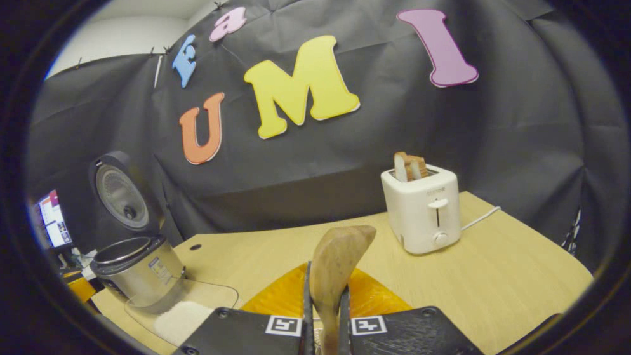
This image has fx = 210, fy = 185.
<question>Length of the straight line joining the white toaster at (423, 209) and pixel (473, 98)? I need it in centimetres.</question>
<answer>41.4 centimetres</answer>
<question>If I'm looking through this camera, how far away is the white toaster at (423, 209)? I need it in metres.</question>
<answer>0.334 metres</answer>
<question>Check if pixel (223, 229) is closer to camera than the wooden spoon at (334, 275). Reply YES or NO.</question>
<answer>NO</answer>
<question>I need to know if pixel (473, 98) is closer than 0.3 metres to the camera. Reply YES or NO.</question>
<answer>NO</answer>
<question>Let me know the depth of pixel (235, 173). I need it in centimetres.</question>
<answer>78.1 centimetres</answer>
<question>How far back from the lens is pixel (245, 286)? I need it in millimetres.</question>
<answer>384 millimetres</answer>
